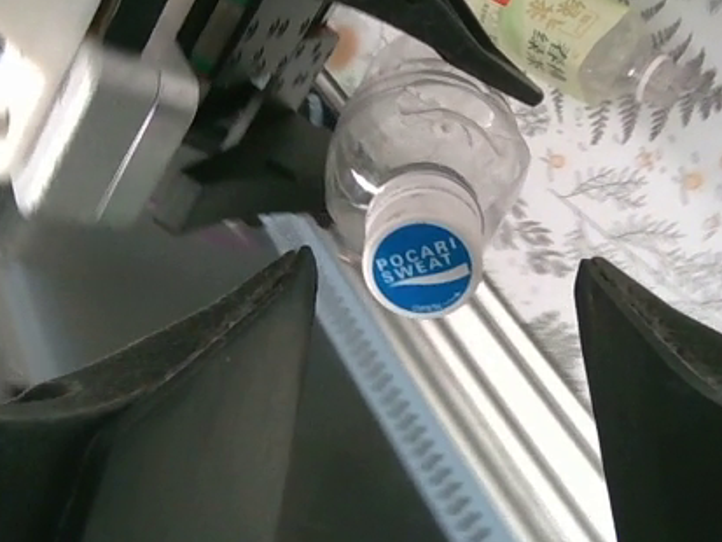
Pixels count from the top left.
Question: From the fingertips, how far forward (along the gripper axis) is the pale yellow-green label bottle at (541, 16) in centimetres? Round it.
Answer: 26

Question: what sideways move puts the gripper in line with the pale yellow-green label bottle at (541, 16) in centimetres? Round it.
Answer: right by 5

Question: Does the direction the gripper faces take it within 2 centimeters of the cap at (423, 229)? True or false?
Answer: True.

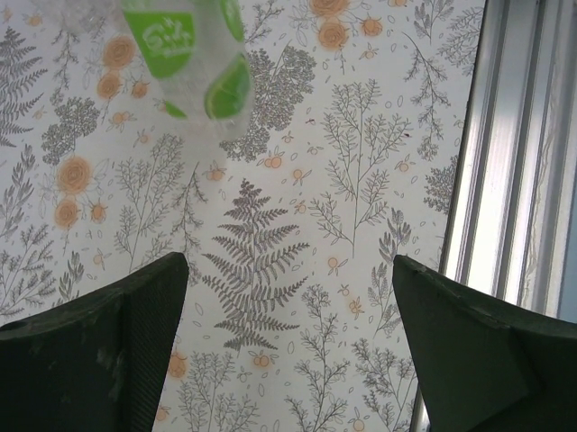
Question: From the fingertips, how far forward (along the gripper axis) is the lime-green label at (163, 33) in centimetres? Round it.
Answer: 12

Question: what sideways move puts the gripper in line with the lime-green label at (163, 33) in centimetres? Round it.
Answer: left by 7

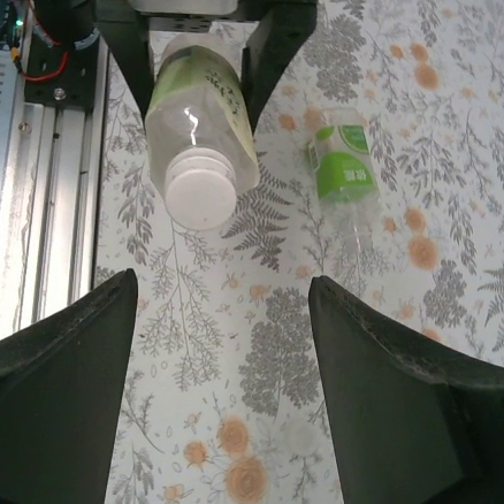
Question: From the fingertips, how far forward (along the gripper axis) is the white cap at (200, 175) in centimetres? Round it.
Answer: 5

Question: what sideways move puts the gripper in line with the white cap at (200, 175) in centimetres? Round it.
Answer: left by 1

